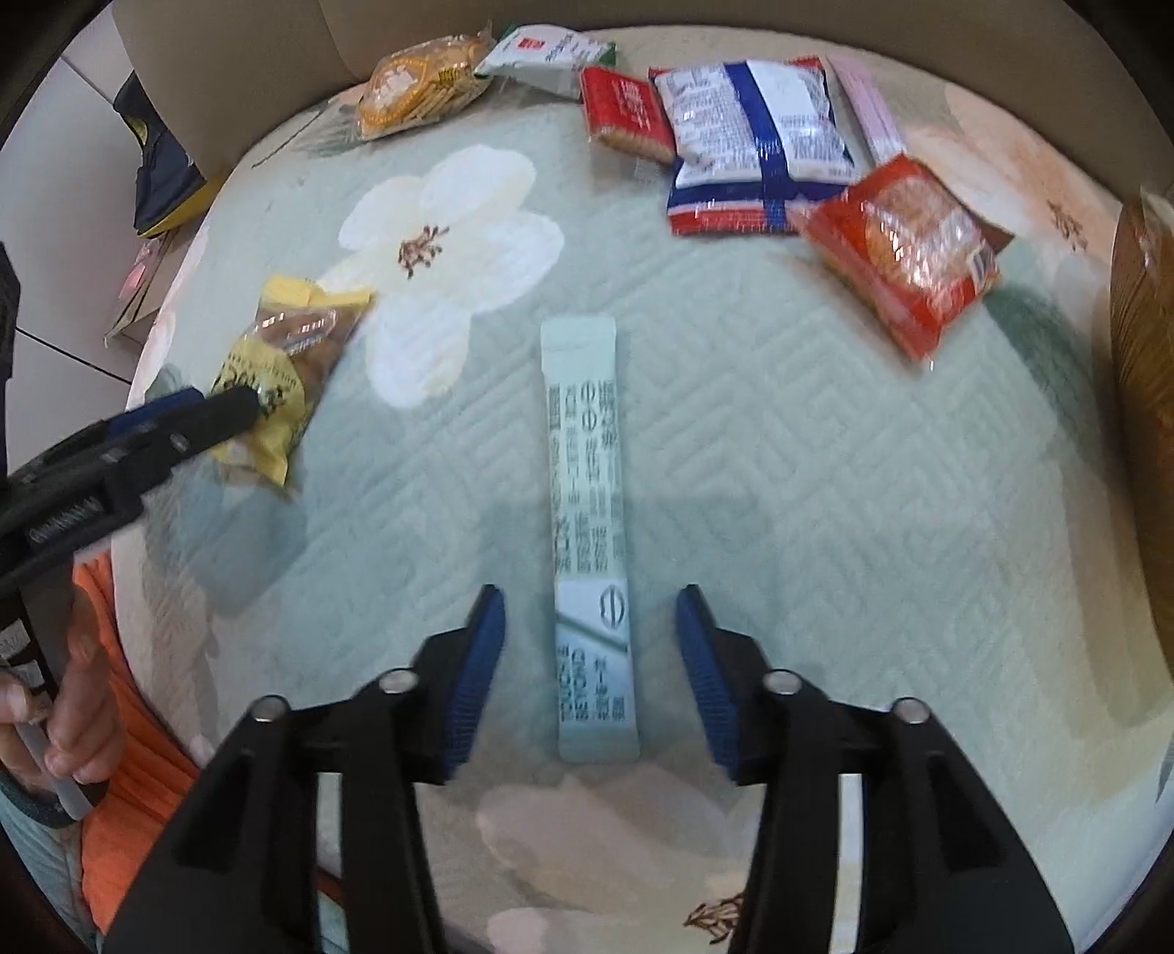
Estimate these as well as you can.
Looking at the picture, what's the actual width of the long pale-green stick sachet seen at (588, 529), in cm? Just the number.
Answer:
2.2
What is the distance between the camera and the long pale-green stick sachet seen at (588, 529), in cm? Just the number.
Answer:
14.0
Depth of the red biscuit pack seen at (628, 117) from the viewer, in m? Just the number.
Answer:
0.140
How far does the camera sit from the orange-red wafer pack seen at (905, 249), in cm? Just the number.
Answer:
11.0
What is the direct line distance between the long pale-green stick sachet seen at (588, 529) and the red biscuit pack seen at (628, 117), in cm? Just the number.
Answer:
16.6
